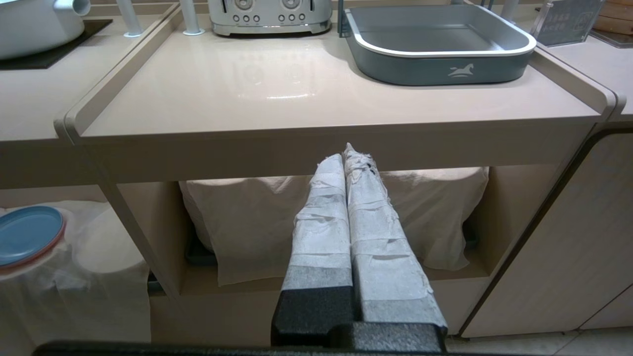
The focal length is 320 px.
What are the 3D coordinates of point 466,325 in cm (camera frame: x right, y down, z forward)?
(48.0, 46.5, 101.6)

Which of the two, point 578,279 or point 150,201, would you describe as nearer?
point 150,201

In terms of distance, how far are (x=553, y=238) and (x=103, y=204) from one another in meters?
1.238

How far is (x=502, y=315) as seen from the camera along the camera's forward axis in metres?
0.991

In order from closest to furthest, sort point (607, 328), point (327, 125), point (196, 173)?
point (327, 125), point (196, 173), point (607, 328)

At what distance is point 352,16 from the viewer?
30.01 inches

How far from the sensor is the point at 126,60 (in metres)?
0.632

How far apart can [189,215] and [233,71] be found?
44.3cm

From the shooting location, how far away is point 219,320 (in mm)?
911

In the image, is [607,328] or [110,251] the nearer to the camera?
[110,251]

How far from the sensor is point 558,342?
3.637 ft

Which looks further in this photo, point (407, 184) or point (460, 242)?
point (460, 242)

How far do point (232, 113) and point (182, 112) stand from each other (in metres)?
0.085

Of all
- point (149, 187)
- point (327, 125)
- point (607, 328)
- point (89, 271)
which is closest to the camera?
point (327, 125)

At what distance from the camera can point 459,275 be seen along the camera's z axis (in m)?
0.849

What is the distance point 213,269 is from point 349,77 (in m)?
0.615

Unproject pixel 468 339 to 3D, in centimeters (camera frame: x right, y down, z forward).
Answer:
(52.5, 55.2, 109.6)

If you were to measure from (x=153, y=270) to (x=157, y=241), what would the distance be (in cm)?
8.2

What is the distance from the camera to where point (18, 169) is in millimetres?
506

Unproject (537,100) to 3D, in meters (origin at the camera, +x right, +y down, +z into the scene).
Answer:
(0.383, -0.140, 0.548)

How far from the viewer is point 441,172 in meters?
0.744

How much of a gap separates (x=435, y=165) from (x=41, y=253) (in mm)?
981

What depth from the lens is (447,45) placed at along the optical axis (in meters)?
0.748
